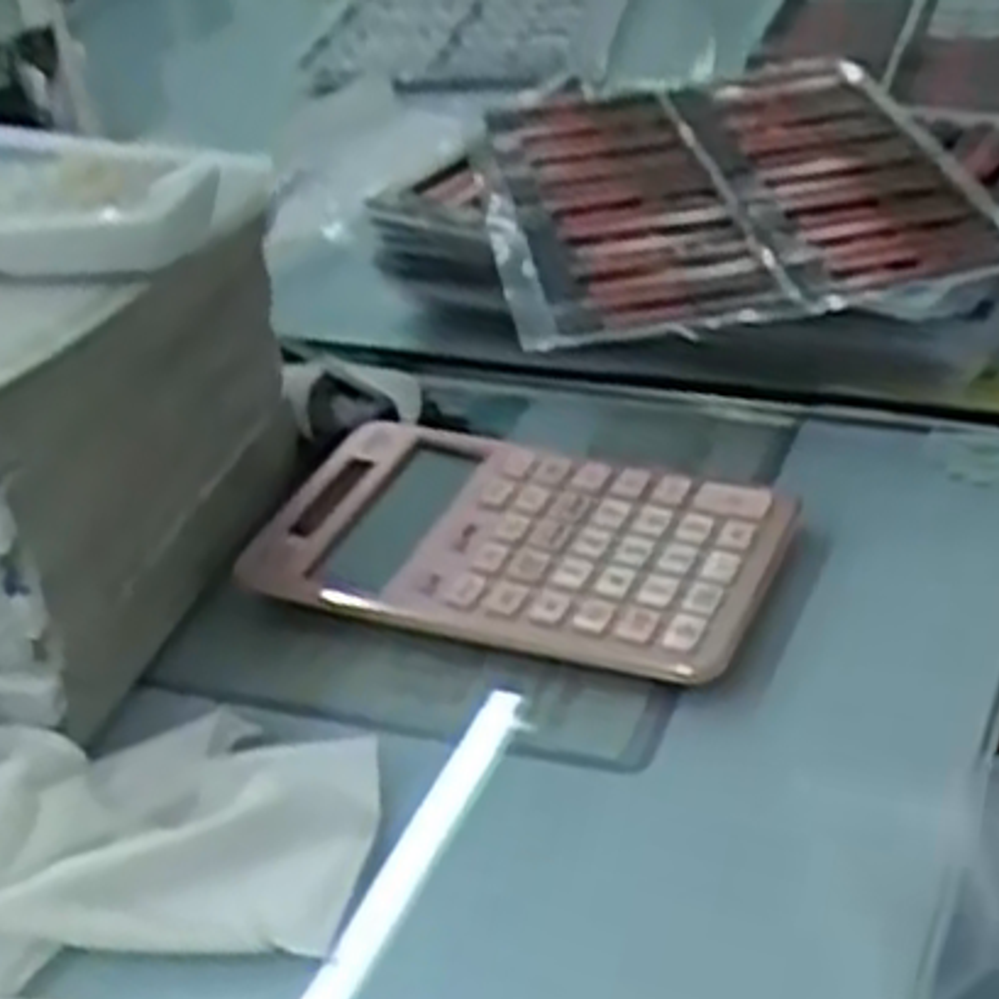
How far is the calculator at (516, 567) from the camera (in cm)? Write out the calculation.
Edges: (284, 503), (765, 599)
Actual size ≈ 17.4 cm
Apparent size = √((765 − 284)² + (599 − 503)²) = 490 px
Focal length ≈ 1650 px
Depth = focal length × actual size ÷ apparent size = 1650 × 17.4 ÷ 490 = 58.6 cm
